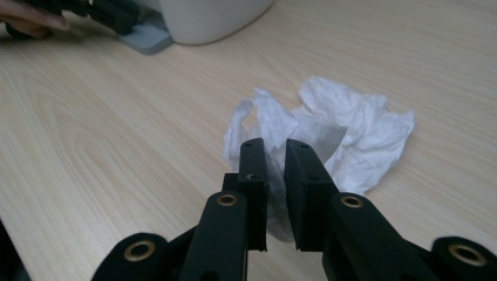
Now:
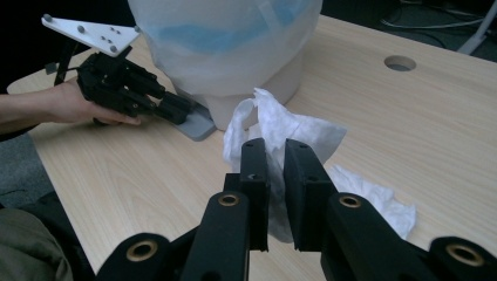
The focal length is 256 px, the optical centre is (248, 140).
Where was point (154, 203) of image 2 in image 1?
[86, 120]
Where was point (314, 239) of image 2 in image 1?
on the gripper
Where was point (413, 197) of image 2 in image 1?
[407, 107]
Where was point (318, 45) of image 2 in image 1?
out of view
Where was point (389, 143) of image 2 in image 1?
[379, 56]
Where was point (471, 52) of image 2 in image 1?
hidden
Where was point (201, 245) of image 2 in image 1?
on the gripper
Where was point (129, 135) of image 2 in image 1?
[58, 49]
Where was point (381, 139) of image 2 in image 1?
[369, 53]
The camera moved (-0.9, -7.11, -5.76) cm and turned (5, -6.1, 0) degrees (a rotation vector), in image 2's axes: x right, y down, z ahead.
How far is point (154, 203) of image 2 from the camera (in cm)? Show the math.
Match in image 1: (86, 120)
Lens distortion: small
Without the rotation = (86, 120) rotated by (-5, 6.1, 0) degrees = (122, 143)
Disparity in y = 143 - 203 = -60 px
Pixels from centre = 143 - 140 = 3 px
Depth = (focal length × move down - pixels from centre × move ahead) / disparity = (256 × (-7.11) - 3 × (-5.76)) / (-60) = (-1820.16 - (-17.28)) / (-60) = -1802.88 / (-60) = 30.0 cm
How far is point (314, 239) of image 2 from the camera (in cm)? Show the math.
Match in image 1: it moves with the camera, so can't triangulate
Depth by eye ≈ 7.7 cm
